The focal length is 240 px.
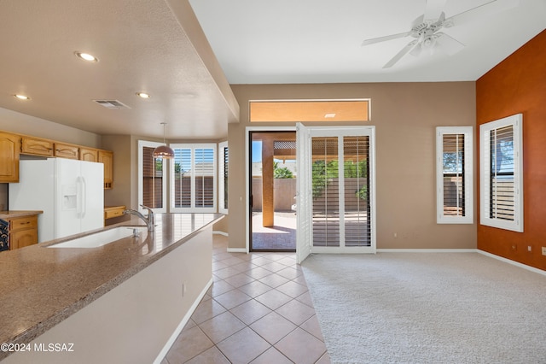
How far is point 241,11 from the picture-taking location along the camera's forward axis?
265 centimetres

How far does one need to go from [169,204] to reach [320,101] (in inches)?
172

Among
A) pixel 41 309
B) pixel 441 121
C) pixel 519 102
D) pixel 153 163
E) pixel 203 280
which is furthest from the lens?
pixel 153 163

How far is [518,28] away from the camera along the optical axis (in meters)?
3.17

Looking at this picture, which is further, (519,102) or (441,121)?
(441,121)

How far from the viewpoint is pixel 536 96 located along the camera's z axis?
3344 mm

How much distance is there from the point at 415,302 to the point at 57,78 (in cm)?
447

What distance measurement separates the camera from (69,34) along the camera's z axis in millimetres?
1750

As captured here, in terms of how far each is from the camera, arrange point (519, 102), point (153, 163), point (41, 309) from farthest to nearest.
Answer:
point (153, 163), point (519, 102), point (41, 309)

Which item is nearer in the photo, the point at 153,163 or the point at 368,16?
the point at 368,16

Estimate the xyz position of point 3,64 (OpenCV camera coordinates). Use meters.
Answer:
(-2.48, -1.08, 2.19)

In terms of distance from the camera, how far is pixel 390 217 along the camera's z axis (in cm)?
432

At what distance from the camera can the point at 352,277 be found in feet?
10.5

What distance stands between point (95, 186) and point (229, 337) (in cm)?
375

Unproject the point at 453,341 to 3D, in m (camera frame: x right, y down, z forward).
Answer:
(1.47, 1.29, 1.93)

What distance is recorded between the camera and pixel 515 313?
2312 millimetres

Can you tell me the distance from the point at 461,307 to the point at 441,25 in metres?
2.85

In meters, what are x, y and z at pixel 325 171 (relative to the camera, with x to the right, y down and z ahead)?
(0.95, -0.19, 4.27)

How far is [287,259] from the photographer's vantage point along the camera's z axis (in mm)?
4020

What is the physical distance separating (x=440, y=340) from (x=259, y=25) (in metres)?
3.67

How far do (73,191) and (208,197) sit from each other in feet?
8.90

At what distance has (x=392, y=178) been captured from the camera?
432 centimetres

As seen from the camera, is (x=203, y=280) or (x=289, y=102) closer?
(x=203, y=280)
